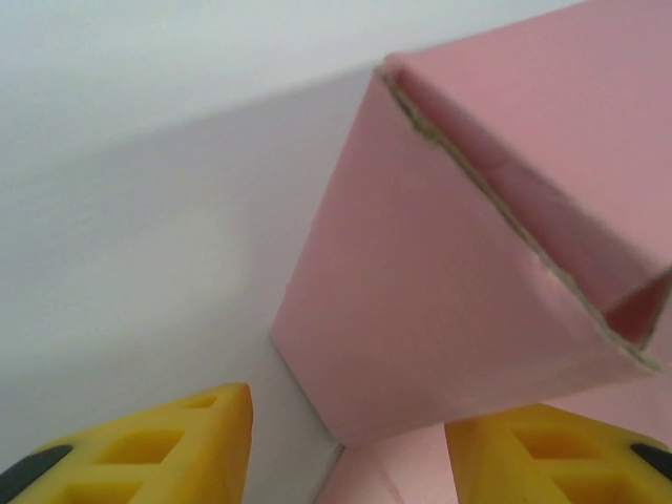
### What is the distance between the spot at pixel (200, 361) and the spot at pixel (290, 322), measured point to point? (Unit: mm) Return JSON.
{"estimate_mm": 33}

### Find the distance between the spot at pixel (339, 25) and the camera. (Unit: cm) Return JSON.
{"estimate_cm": 19.9}

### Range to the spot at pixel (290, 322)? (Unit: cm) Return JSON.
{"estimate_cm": 10.8}

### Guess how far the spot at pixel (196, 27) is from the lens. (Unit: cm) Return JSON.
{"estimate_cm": 16.9}

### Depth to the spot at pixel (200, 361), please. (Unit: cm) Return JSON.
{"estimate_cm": 12.1}

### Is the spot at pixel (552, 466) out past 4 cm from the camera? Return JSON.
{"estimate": true}

